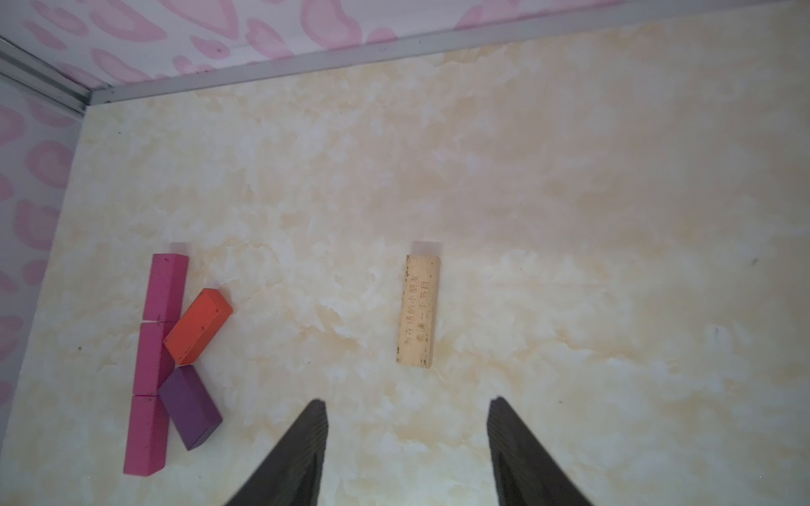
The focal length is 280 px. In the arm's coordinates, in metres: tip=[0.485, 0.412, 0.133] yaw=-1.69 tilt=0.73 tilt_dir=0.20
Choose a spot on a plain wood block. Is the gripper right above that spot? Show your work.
Plain wood block: pixel (419, 311)
Spot straight below the gripper: (448, 365)
Offset right in the image ≈ -0.018 m
Offset up in the image ≈ 0.036 m
Image right, in the arm's axes = (cos(yaw), sin(yaw)) = (cos(-1.69), sin(-1.69)) = (-0.119, -0.993)
Image up, in the arm's axes = (-sin(yaw), cos(yaw)) = (0.993, -0.119)
Move = offset right × image right + offset up × image up = -0.018 × (-0.119, -0.993) + 0.036 × (0.993, -0.119) = (0.038, 0.014) m
New position = tip + move = (0.485, 0.412) + (0.038, 0.014) = (0.523, 0.426) m
Distance to move = √(0.038² + 0.014²) = 0.040 m
Lined up (within 0.02 m)? 0.040 ≥ 0.02, so no
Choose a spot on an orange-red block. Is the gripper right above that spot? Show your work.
Orange-red block: pixel (199, 326)
Spot straight below the gripper: (448, 365)
Offset right in the image ≈ -0.218 m
Offset up in the image ≈ 0.023 m
Image right, in the arm's axes = (cos(yaw), sin(yaw)) = (cos(-1.69), sin(-1.69)) = (-0.119, -0.993)
Image up, in the arm's axes = (-sin(yaw), cos(yaw)) = (0.993, -0.119)
Move = offset right × image right + offset up × image up = -0.218 × (-0.119, -0.993) + 0.023 × (0.993, -0.119) = (0.049, 0.214) m
New position = tip + move = (0.485, 0.412) + (0.049, 0.214) = (0.534, 0.626) m
Distance to move = √(0.049² + 0.214²) = 0.220 m
Lined up (within 0.02 m)? 0.220 ≥ 0.02, so no
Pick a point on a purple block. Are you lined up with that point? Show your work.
Purple block: pixel (190, 407)
Spot straight below the gripper: (448, 365)
Offset right in the image ≈ -0.219 m
Offset up in the image ≈ -0.039 m
Image right, in the arm's axes = (cos(yaw), sin(yaw)) = (cos(-1.69), sin(-1.69)) = (-0.119, -0.993)
Image up, in the arm's axes = (-sin(yaw), cos(yaw)) = (0.993, -0.119)
Move = offset right × image right + offset up × image up = -0.219 × (-0.119, -0.993) + (-0.039) × (0.993, -0.119) = (-0.013, 0.222) m
New position = tip + move = (0.485, 0.412) + (-0.013, 0.222) = (0.472, 0.634) m
Distance to move = √((-0.013)² + 0.222²) = 0.222 m
Lined up (within 0.02 m)? 0.222 ≥ 0.02, so no
